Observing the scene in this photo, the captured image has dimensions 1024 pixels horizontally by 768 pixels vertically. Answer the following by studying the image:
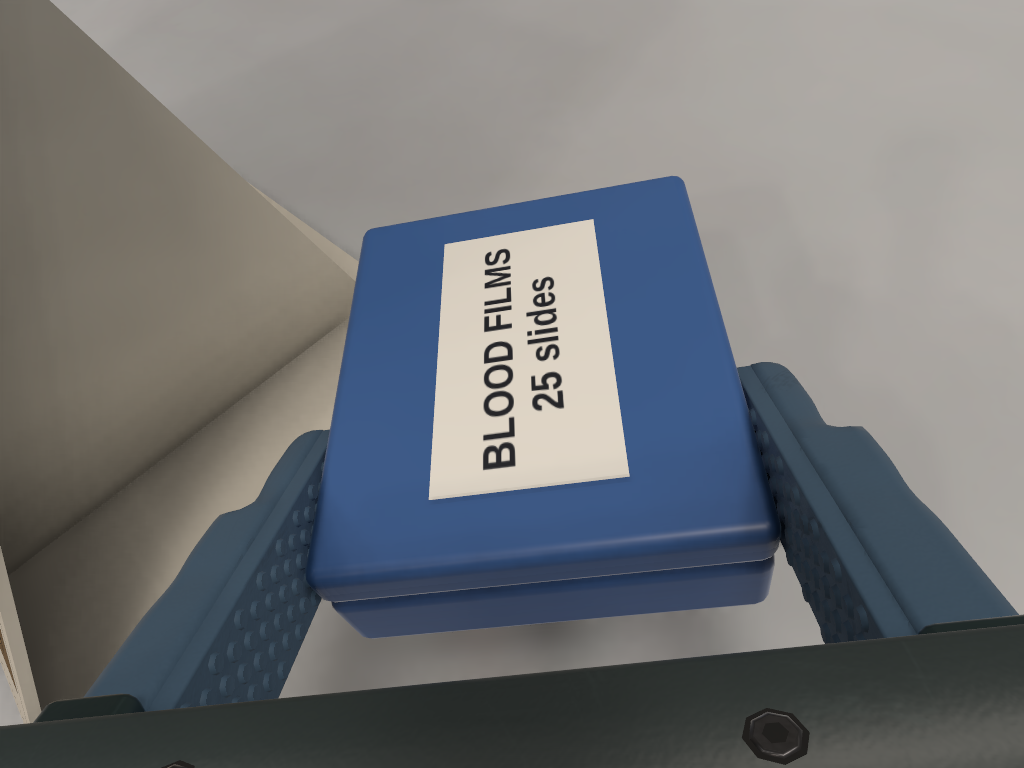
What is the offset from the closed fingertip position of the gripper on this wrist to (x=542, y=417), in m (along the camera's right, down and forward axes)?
(0.000, -0.005, -0.018)

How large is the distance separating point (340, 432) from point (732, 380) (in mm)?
77

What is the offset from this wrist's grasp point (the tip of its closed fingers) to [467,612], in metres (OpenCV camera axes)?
(-0.014, 0.031, -0.018)

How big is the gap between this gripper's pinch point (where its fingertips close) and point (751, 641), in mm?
97

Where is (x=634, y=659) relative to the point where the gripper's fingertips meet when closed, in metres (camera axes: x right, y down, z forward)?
(0.029, 0.066, 0.049)

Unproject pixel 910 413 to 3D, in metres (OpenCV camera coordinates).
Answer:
(0.129, 0.010, 0.231)

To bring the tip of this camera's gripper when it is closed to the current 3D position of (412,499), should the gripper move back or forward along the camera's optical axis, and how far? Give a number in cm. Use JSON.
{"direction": "back", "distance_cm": 2.3}

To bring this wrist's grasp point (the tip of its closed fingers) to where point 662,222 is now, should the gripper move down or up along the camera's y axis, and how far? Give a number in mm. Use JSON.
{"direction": "up", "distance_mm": 48}

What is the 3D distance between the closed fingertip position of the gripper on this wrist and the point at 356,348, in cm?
4.4

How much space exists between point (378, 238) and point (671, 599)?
11.0 centimetres

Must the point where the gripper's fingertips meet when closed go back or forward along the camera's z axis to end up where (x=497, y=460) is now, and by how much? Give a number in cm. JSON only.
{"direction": "back", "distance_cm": 2.2}

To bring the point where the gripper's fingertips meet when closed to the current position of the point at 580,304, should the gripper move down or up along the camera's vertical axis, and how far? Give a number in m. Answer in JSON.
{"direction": "up", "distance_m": 0.029}

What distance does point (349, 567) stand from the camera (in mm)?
123

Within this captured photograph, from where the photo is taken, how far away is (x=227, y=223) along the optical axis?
25.0cm

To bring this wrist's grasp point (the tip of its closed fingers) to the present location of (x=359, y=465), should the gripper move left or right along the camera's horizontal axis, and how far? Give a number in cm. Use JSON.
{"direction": "left", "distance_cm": 3.4}

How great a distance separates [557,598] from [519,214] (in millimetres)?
92

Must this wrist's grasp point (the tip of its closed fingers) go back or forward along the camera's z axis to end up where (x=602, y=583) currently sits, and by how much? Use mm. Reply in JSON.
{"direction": "back", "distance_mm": 26}

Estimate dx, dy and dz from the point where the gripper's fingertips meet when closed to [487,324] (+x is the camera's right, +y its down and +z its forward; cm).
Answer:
(-1.1, -2.4, 0.0)

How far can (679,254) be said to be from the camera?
6.07 inches

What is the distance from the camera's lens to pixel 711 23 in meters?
0.405
